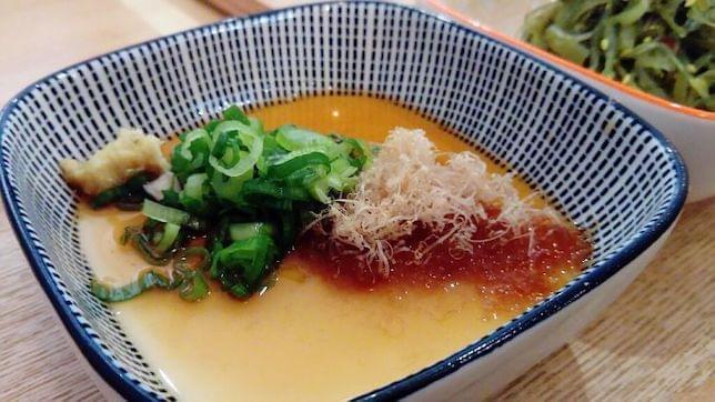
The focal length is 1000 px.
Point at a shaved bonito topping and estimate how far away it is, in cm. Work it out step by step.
Pixel: (422, 199)
Edge pixels: (309, 225), (551, 210)
Span in pixels = sqrt((551 - 309)^2 + (225 - 210)^2) = 242 px
True span ≈ 4.2 cm
Depth = focal length * true span / span in pixels = 1000 * 4.2 / 242 = 17.4 cm
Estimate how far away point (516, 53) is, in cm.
19.4
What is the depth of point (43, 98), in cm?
17.8
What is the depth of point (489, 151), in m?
0.20
